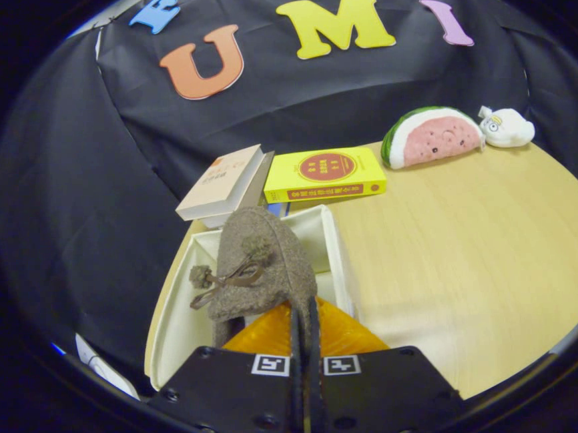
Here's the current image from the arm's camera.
the yellow book major axis length - 26 centimetres
the open white box z-depth - 17 centimetres
the yellow book distance from viewpoint - 47 centimetres
shallower of the pale wood table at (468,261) and the watermelon plush - the pale wood table
